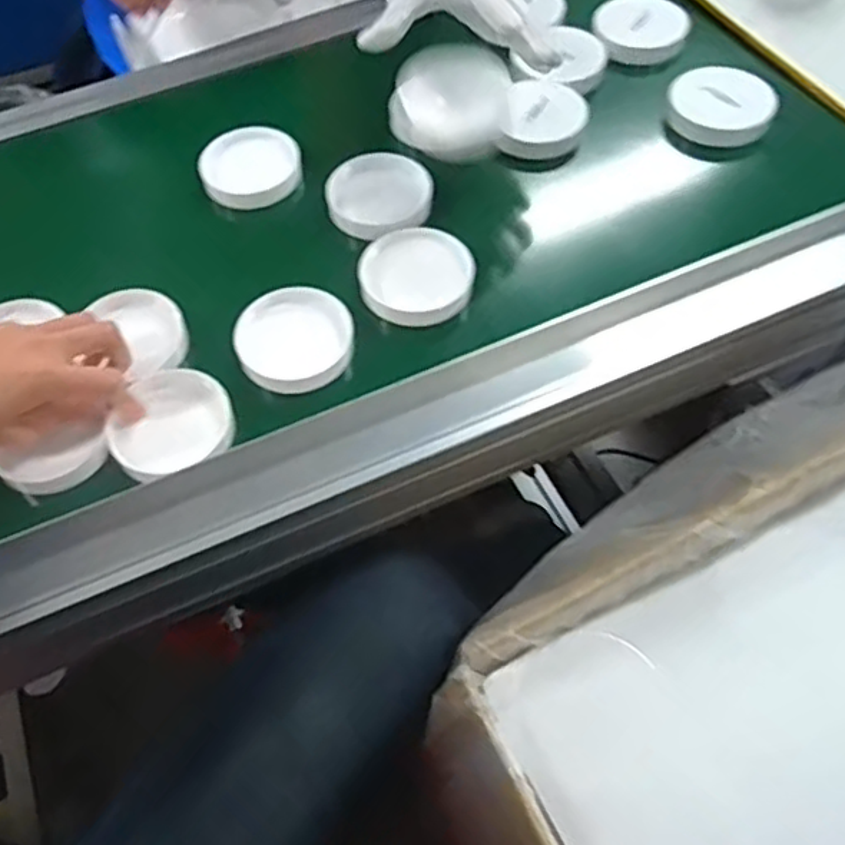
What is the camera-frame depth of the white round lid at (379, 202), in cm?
61.8
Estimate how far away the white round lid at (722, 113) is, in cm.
64.5
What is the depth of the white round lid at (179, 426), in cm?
51.7
